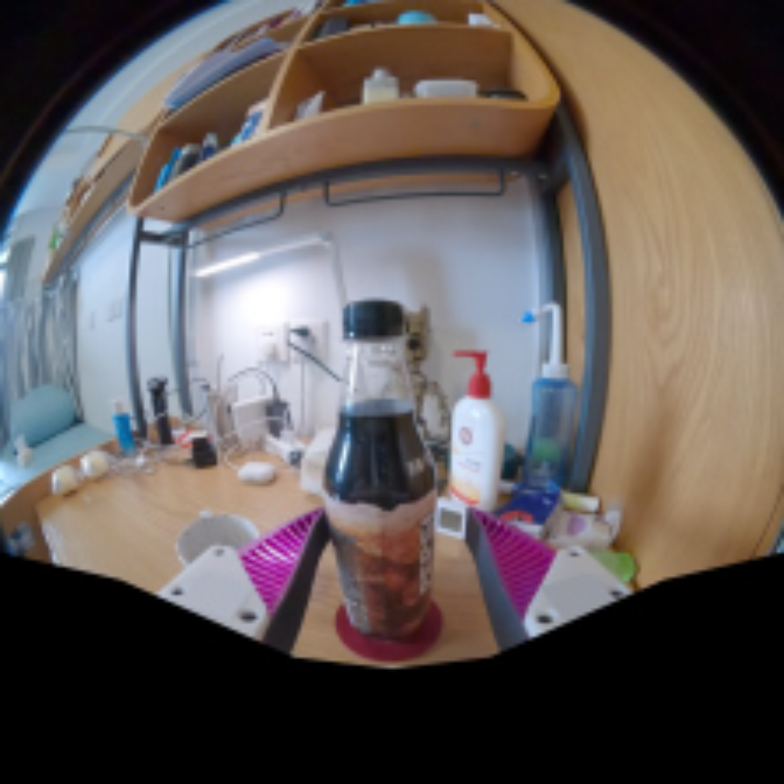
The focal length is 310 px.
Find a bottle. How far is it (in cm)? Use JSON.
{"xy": [379, 474], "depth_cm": 13.6}
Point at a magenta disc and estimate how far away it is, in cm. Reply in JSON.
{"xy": [376, 649], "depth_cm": 16.9}
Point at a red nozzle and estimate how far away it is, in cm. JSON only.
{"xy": [481, 383], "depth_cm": 34.1}
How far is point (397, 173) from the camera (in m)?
0.414
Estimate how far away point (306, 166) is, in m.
0.401
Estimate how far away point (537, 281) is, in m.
0.518
